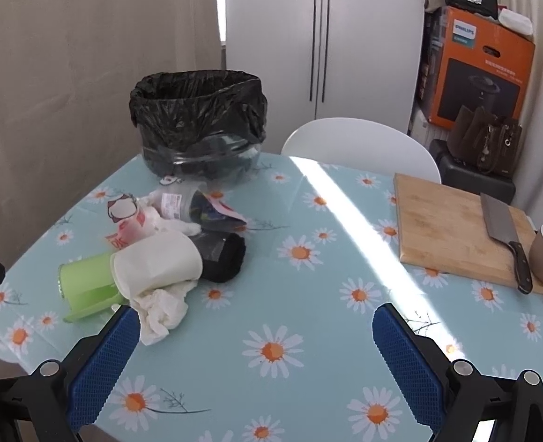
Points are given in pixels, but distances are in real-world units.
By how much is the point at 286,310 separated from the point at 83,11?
877mm

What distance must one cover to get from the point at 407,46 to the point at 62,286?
1.520m

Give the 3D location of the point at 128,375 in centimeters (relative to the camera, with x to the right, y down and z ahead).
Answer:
(-15.1, 16.5, 24.9)

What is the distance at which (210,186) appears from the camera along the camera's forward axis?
50.5cm

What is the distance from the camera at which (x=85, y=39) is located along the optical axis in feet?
1.827

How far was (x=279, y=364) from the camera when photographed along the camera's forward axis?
27.6 centimetres

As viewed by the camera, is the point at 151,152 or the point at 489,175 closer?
the point at 151,152

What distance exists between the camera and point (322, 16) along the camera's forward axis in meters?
1.116

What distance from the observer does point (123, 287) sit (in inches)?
11.21

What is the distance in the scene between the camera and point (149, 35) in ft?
2.607

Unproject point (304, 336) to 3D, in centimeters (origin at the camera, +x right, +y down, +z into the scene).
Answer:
(3.8, 12.8, 30.4)

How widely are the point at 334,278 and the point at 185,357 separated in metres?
0.211

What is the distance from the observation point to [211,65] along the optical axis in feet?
4.139

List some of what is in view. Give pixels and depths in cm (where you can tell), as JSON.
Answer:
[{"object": "cutting board", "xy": [450, 229], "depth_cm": 42.9}, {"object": "white chair", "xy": [361, 145], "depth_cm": 65.6}, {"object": "cleaver", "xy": [504, 229]}]

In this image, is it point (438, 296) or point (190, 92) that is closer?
point (438, 296)

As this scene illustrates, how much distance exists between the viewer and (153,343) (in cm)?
28.3

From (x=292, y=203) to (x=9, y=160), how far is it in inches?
25.54

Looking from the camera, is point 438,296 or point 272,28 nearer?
point 438,296
